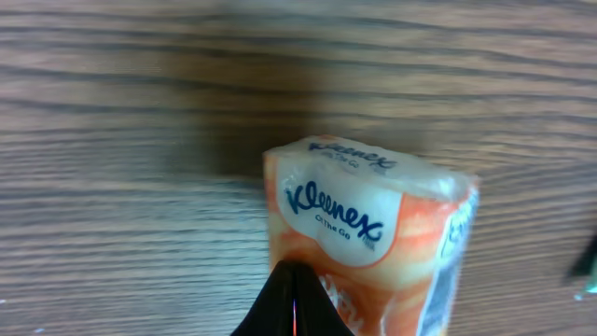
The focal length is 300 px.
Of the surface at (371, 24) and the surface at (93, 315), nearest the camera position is the surface at (371, 24).
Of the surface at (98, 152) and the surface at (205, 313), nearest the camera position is the surface at (98, 152).
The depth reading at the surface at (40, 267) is 109 millimetres.
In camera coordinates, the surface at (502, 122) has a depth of 109 millimetres.
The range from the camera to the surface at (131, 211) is 106 millimetres.
